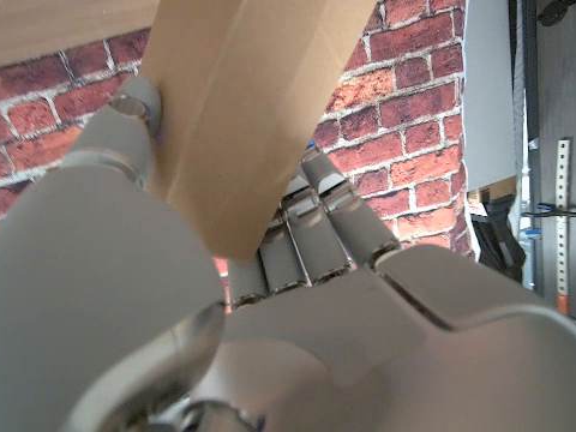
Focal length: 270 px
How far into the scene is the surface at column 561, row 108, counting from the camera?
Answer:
Along the camera's viewing axis, the surface at column 561, row 108 is 131.7 centimeters out.
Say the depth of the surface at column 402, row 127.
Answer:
The camera is separated from the surface at column 402, row 127 by 70.2 centimeters.
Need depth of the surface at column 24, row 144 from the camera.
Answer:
Along the camera's viewing axis, the surface at column 24, row 144 is 51.4 centimeters out.
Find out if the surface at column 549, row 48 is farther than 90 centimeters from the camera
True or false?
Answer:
True
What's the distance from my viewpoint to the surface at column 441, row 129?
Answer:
The surface at column 441, row 129 lies at roughly 71.7 centimeters from the camera.
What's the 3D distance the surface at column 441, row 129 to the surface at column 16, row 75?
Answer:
The estimated distance from the surface at column 16, row 75 to the surface at column 441, row 129 is 96.1 centimeters.
